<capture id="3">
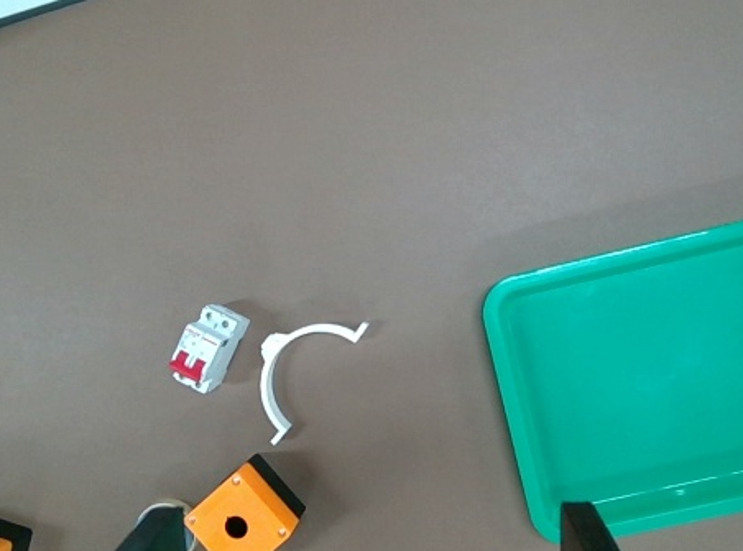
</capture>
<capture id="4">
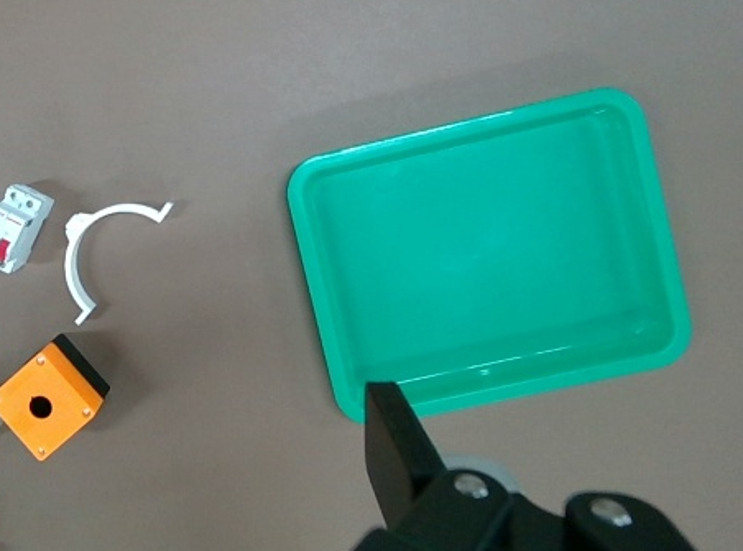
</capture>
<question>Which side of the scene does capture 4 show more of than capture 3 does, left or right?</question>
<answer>Right</answer>
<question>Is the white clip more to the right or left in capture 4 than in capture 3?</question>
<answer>Left</answer>
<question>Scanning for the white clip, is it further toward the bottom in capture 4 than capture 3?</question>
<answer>No</answer>
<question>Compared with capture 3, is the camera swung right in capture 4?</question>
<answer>Yes</answer>
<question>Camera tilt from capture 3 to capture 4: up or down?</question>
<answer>Down</answer>
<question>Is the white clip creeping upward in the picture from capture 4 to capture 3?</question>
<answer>No</answer>
